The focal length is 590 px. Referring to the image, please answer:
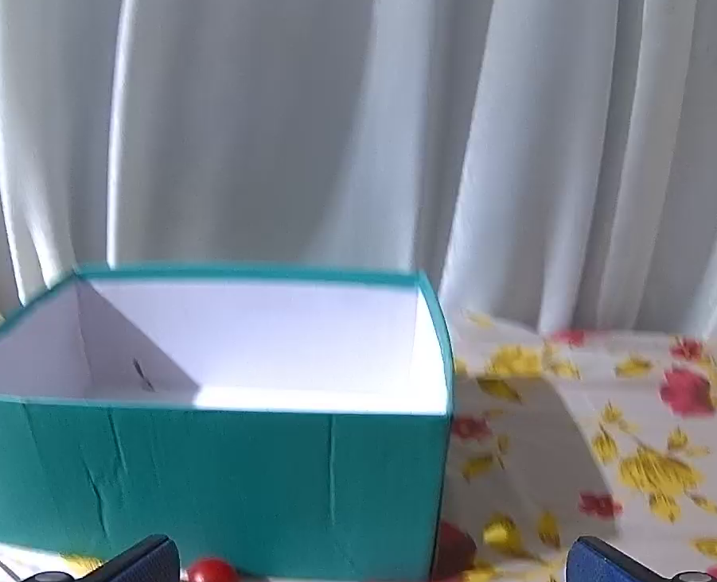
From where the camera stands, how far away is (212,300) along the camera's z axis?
460 millimetres

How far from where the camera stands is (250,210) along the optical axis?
0.58 m

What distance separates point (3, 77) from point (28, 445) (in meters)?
0.37

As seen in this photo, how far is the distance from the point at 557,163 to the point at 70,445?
50.1 centimetres

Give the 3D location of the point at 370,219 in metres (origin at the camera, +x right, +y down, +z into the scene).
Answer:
(0.012, -0.073, 0.598)

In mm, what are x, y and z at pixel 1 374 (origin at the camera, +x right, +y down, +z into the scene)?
(-240, 46, 345)

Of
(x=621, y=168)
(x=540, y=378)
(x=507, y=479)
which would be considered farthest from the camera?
(x=621, y=168)

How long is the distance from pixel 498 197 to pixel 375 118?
0.14 m

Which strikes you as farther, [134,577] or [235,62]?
[235,62]

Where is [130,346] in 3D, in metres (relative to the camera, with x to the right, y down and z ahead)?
(-0.193, 0.042, 0.476)

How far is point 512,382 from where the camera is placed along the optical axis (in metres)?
0.51

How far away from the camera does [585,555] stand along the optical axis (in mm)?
112

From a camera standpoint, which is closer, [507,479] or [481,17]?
[507,479]

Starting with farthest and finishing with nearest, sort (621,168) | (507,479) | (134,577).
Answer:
1. (621,168)
2. (507,479)
3. (134,577)

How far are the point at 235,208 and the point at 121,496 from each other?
352mm

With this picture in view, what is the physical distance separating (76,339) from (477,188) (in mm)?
400

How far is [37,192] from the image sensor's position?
0.51 m

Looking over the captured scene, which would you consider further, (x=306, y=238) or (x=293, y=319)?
(x=306, y=238)

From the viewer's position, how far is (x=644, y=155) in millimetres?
574

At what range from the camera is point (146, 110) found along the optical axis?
50.2 cm

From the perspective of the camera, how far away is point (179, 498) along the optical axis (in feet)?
0.90

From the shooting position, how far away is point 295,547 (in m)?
0.28

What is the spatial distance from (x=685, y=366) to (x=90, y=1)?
2.263 ft
